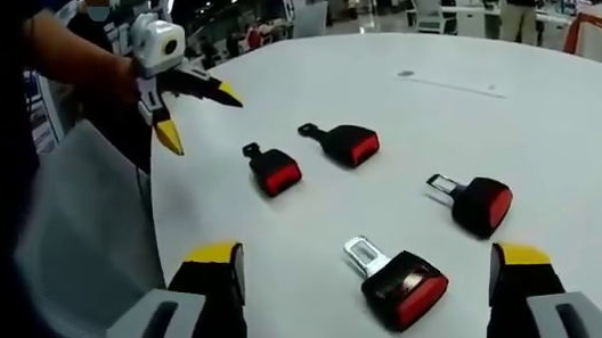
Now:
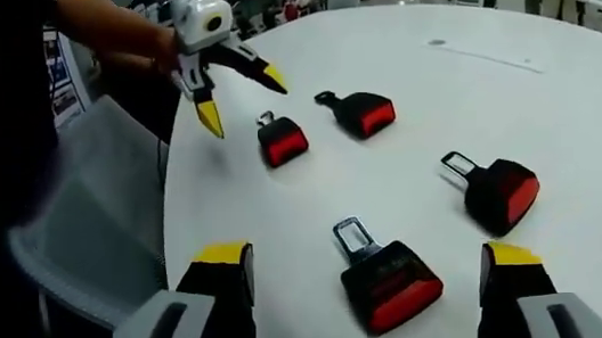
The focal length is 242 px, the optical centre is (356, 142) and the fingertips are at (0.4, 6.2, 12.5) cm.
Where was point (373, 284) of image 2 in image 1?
[390, 288]
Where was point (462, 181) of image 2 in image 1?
[447, 198]
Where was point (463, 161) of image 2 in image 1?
[445, 181]
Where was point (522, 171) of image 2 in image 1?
[498, 185]
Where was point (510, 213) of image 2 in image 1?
[491, 221]
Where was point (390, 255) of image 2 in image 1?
[401, 263]
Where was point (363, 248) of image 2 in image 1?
[373, 261]
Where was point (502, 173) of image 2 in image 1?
[481, 188]
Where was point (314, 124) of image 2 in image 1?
[303, 155]
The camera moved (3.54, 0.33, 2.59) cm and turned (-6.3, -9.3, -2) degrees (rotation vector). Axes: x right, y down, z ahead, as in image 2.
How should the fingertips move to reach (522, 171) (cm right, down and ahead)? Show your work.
Same point in image 1: (498, 185)
Lens distortion: too large to triangulate
Depth by eye ~ 15.3 cm
Right of the camera ~ 12.7 cm
Down from the camera ~ 2.2 cm
From the fingertips = (right, down, depth) - fingertips = (12.7, 2.2, 15.3) - (0.4, 6.2, 12.5) = (12.3, -4.0, 2.8) cm
Between the fingers? no
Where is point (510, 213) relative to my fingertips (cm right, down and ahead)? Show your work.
Same point in image 1: (491, 221)
Lens distortion: noticeable, but triangulation still works here
With the camera's turn undone = (491, 221) rotated by (6.3, 9.3, 2) degrees = (540, 205)
Shift in x = 540 - 510 = 30 px
Pixels from centre = 540 - 356 = 184 px
Depth = (focal length * move right - pixels from centre * move ahead) / shift = (242 * 3.54 - 184 * 2.59) / 30 = (856.68 - 476.56) / 30 = 380.12 / 30 = 12.7 cm
Right of the camera ~ 9.8 cm
Down from the camera ~ 4.6 cm
From the fingertips = (right, down, depth) - fingertips = (9.8, 4.6, 12.7) - (0.4, 6.2, 12.5) = (9.4, -1.6, 0.2) cm
Between the fingers? no
